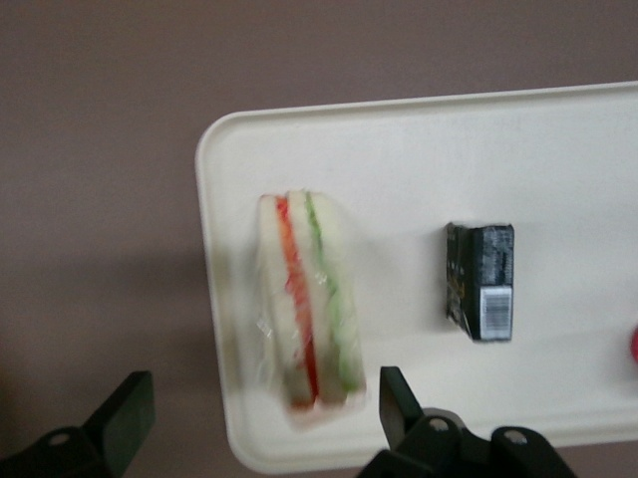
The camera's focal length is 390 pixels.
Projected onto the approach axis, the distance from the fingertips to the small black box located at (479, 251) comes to 77 mm.
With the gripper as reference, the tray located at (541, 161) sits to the right.
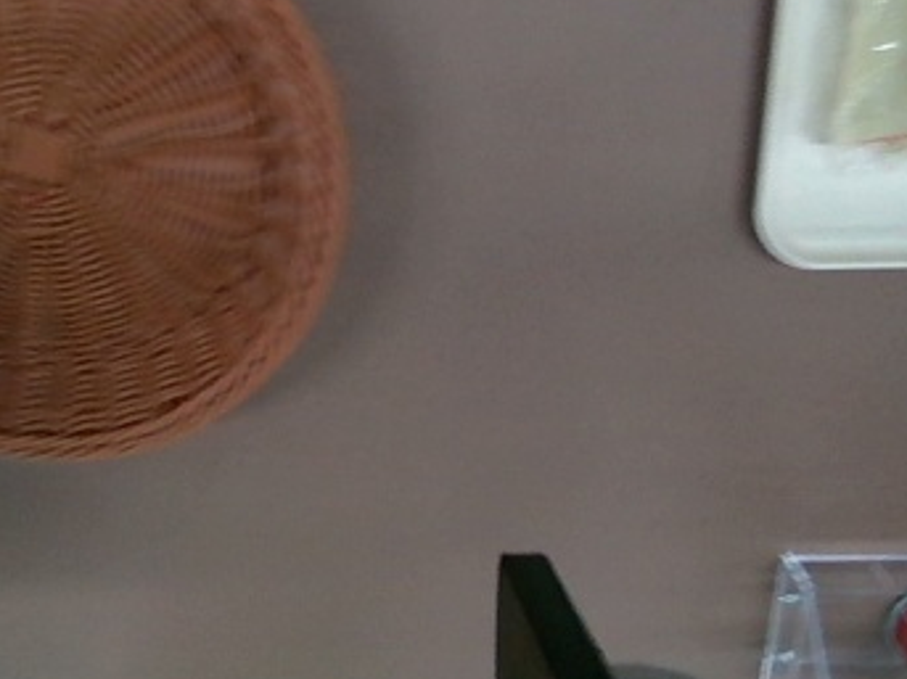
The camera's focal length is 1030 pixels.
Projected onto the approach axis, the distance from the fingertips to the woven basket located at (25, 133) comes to 349 mm.
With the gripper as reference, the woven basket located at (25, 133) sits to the left.
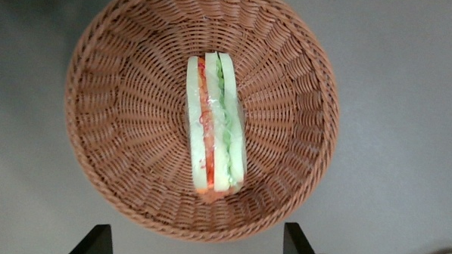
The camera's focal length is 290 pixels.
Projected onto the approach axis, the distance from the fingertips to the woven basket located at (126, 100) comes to 200 mm.
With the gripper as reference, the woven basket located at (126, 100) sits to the left.
